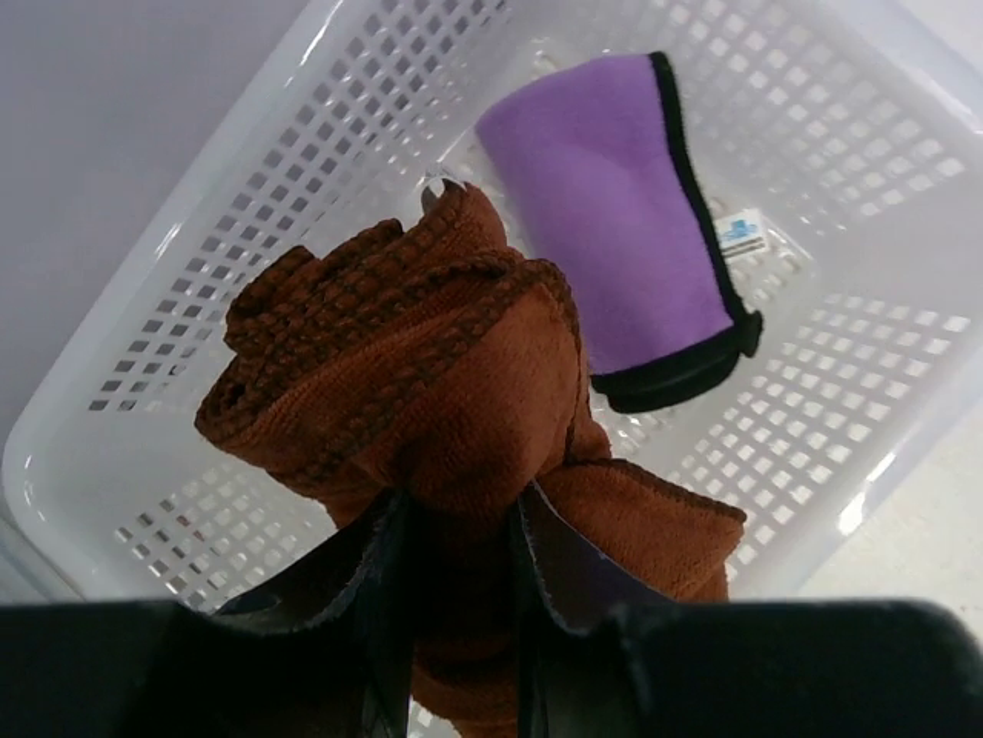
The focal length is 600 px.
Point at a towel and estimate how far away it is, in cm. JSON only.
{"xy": [585, 145], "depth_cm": 25.1}
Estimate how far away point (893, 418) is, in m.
0.215
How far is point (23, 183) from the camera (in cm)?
30.9
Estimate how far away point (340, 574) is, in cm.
8.3
